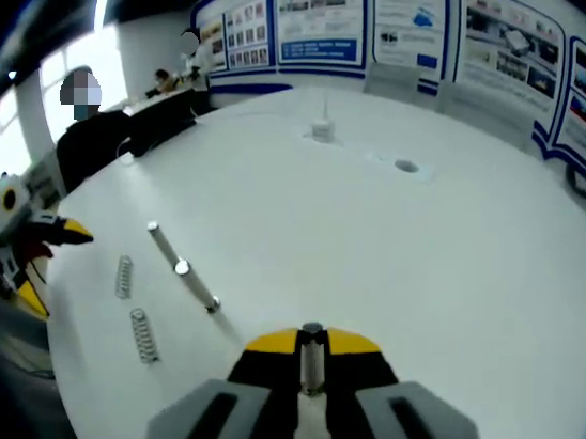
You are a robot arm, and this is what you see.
In this picture, how far from the camera is the surface at (330, 105)?
A: 0.165 m
B: 0.329 m
C: 0.657 m
C
how far is it the surface at (184, 253) to the surface at (226, 327)
A: 0.203 m
B: 0.103 m
C: 0.053 m
B
Identify the one closer to the camera: the surface at (249, 190) or the surface at (395, 267).
A: the surface at (395, 267)
B: the surface at (249, 190)
A
dist the surface at (330, 105) to the surface at (249, 190)?
A: 0.295 m
B: 0.515 m
B
So how far is the surface at (395, 267) from the surface at (242, 72)?
A: 1.891 m
B: 7.133 m
C: 3.673 m
D: 13.855 m
C
Which one is more distant from the lens: the surface at (184, 253) or the surface at (242, 72)?
A: the surface at (184, 253)
B: the surface at (242, 72)
B
Checking: how far is the surface at (226, 327) from my camera right now?
A: 0.276 m
B: 0.098 m
C: 0.164 m
C
